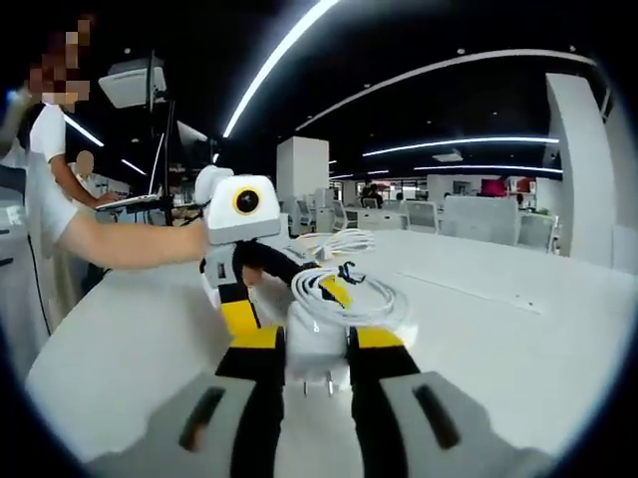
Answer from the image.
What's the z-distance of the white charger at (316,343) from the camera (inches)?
4.1 inches.
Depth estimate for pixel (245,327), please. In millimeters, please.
127 millimeters.
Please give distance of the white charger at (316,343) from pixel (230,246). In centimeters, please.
13.4 centimeters.
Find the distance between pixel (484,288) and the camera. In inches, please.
10.7 inches.
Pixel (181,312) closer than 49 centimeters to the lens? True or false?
True.
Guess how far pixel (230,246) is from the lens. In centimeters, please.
19.6 centimeters.
